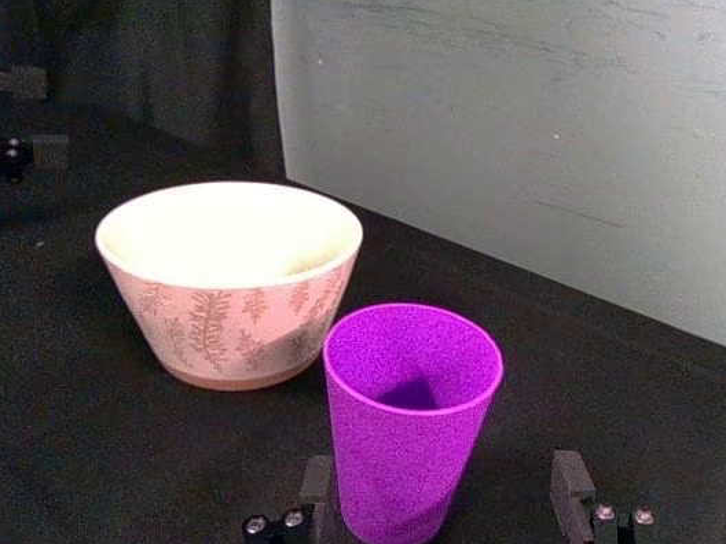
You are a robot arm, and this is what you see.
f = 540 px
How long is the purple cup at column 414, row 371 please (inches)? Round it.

Approx. 4 in.

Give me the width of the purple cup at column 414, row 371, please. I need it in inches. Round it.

Approx. 2 in.

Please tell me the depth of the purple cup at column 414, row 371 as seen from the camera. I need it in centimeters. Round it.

Approx. 23 cm.

